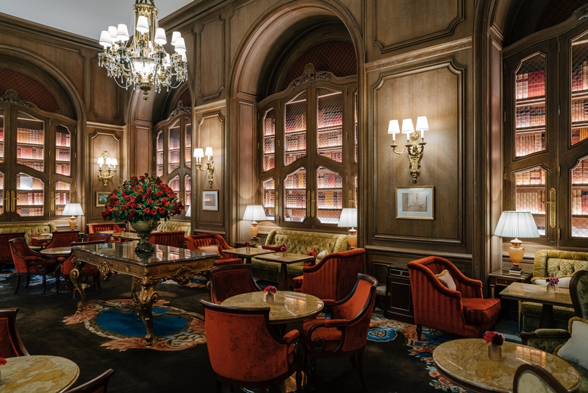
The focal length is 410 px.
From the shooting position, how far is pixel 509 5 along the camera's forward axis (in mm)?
4898

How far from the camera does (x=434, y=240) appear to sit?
505cm

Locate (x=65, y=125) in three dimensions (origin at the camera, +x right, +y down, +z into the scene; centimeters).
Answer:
(-549, -170, 990)

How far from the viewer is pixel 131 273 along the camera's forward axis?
427 centimetres

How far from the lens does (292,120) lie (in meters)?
7.64

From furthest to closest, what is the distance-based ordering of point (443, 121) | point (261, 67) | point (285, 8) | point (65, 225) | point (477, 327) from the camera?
1. point (65, 225)
2. point (261, 67)
3. point (285, 8)
4. point (443, 121)
5. point (477, 327)

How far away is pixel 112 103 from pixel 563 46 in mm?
9631

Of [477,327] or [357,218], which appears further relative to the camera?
[357,218]

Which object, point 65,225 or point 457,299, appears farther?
point 65,225

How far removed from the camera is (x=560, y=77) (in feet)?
15.5

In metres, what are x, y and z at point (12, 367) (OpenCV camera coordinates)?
(-1.38, 0.84, 2.03)

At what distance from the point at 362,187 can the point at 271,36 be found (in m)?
3.58

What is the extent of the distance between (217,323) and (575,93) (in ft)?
15.1

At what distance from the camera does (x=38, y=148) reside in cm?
959

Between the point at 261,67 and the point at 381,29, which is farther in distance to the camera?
the point at 261,67

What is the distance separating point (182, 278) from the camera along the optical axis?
4.30 m

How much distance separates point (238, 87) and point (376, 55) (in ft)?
10.2

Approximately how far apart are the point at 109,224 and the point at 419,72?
26.5 ft

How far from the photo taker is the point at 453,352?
2449 mm

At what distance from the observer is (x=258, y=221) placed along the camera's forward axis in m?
8.16

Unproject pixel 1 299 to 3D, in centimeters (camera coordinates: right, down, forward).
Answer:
(-432, 152, 611)

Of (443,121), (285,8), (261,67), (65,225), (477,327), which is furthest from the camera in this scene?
(65,225)

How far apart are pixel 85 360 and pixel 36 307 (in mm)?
2426
